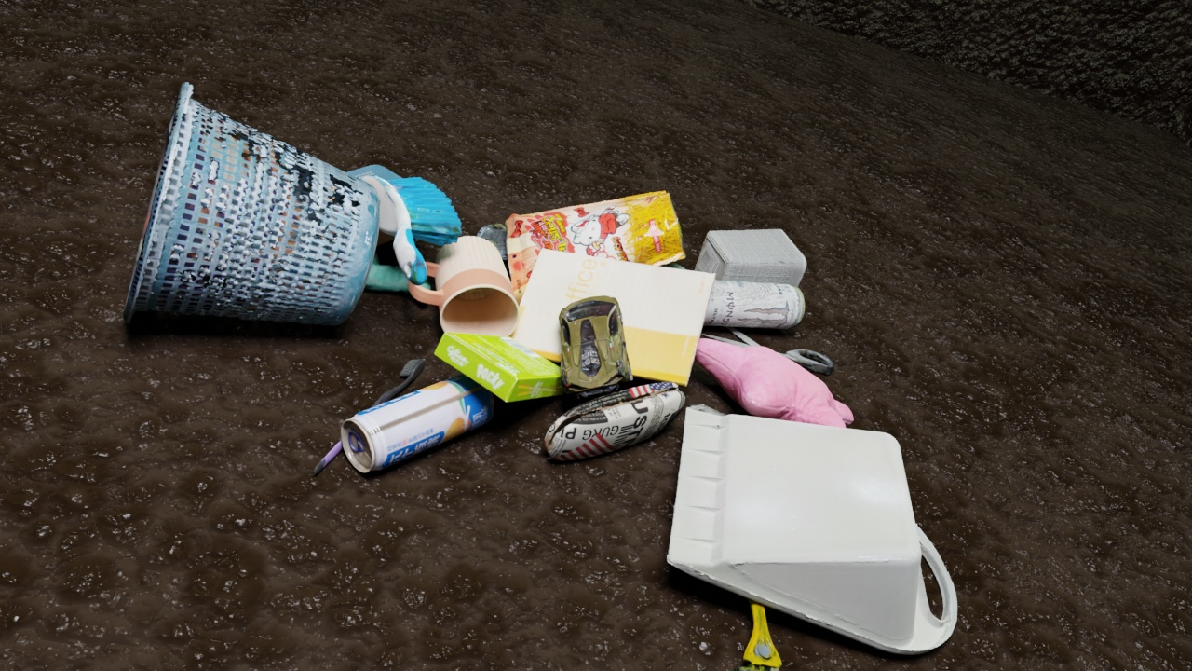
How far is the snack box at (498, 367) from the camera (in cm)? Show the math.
Edges: (445, 333), (552, 396)
True size ≈ 12.2 cm
Size in pixels = √((552 - 445)² + (396 - 333)²) = 124 px
Focal length ≈ 850 px
Depth = focal length × true size / size in pixels = 850 × 12.2 / 124 = 83.6 cm
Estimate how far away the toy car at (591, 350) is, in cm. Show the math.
Edges: (593, 296), (593, 392)
True size ≈ 9.8 cm
Size in pixels = 392 - 296 = 96 px
Depth = focal length × true size / size in pixels = 850 × 9.8 / 96 = 86.8 cm
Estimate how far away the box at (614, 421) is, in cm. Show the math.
Edges: (543, 444), (685, 399)
True size ≈ 14.6 cm
Size in pixels = √((685 - 543)² + (444 - 399)²) = 149 px
Depth = focal length × true size / size in pixels = 850 × 14.6 / 149 = 83.3 cm
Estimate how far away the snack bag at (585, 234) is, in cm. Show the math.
Edges: (508, 261), (678, 218)
True size ≈ 21.1 cm
Size in pixels = √((678 - 508)² + (261 - 218)²) = 175 px
Depth = focal length × true size / size in pixels = 850 × 21.1 / 175 = 102.5 cm
